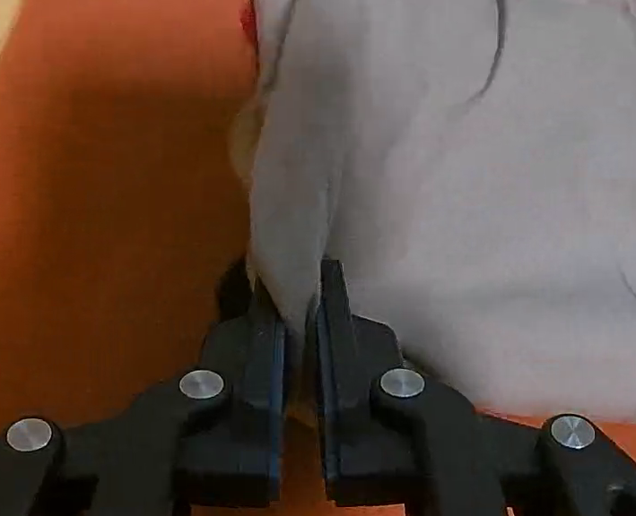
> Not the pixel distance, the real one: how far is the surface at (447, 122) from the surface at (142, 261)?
Approximately 9 centimetres
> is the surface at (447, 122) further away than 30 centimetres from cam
No
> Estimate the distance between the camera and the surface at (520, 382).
Approximately 14 centimetres
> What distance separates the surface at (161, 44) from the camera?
Approximately 16 centimetres
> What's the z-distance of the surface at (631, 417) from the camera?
Approximately 15 centimetres
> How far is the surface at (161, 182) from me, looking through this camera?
Approximately 14 centimetres
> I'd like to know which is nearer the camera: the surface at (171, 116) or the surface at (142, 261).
The surface at (142, 261)
